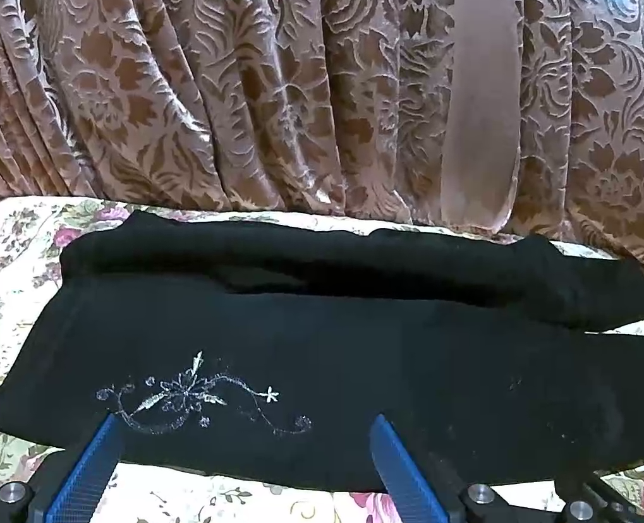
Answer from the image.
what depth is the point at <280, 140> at Looking through the camera, the point at <280, 140> is about 53.6 centimeters away.
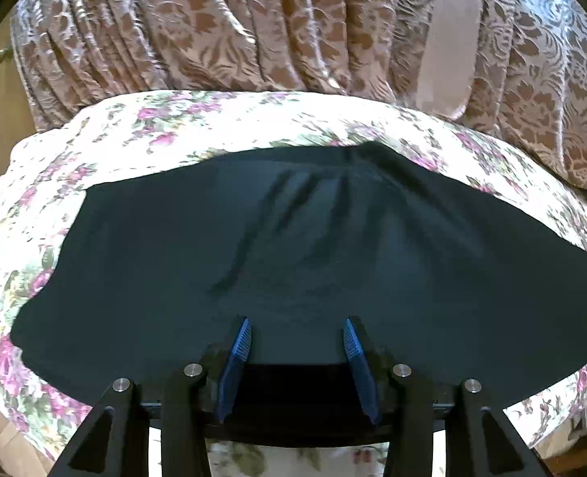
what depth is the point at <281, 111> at Looking through the camera, the point at <281, 111> is about 36.2 centimeters away.
